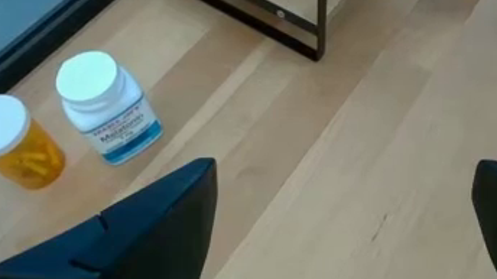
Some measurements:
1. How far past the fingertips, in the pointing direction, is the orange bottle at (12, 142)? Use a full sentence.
The orange bottle at (12, 142) lies ahead of the gripper tips, along the gripper axis, by 17.1 cm.
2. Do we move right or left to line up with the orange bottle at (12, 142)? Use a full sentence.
Measured against the claw, the orange bottle at (12, 142) lies left.
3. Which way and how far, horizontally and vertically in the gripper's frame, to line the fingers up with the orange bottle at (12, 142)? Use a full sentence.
Move the gripper 19.5 cm to the left and 6.7 cm down.
